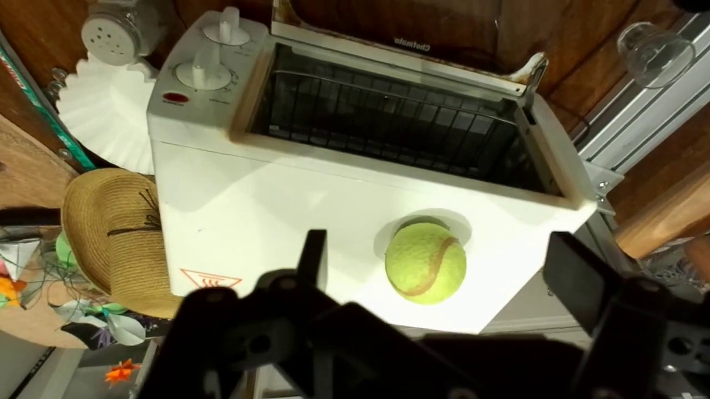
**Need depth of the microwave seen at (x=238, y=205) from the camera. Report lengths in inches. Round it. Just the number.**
13

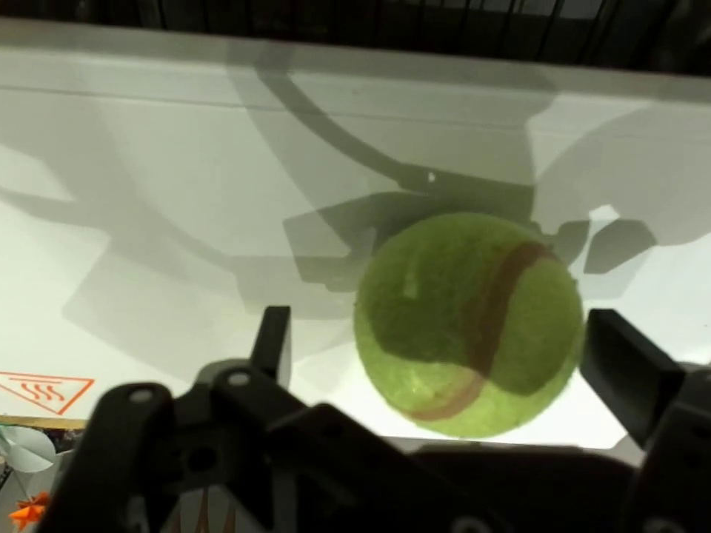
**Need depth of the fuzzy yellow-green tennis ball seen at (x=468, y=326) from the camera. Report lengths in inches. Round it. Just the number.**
5

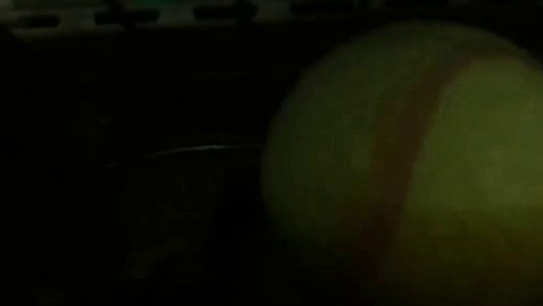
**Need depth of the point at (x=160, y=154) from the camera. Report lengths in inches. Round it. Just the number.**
12

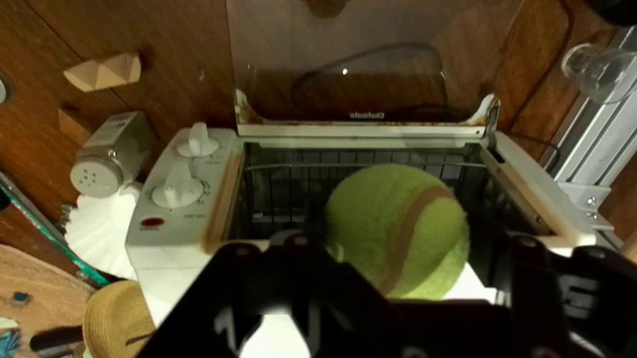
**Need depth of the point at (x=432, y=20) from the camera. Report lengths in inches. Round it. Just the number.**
15

